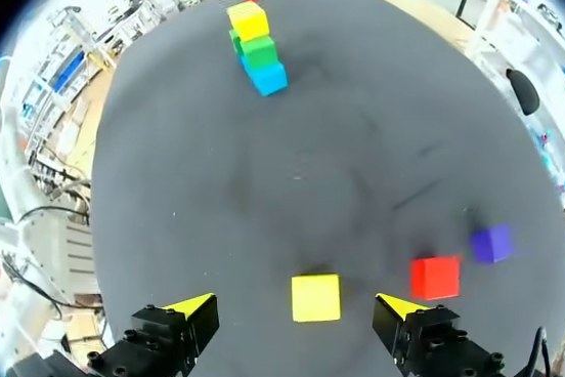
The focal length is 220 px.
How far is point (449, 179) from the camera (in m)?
0.173
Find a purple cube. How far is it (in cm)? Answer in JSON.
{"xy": [486, 253], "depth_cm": 13.5}
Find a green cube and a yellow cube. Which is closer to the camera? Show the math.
Green cube: at (259, 51), depth ≈ 16.0 cm
Yellow cube: at (315, 292), depth ≈ 13.5 cm
Compare the depths: 13.5 < 16.0
Answer: yellow cube
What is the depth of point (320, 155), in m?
0.188
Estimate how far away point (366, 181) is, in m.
0.179
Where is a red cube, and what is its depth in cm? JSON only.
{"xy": [434, 275], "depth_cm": 12.9}
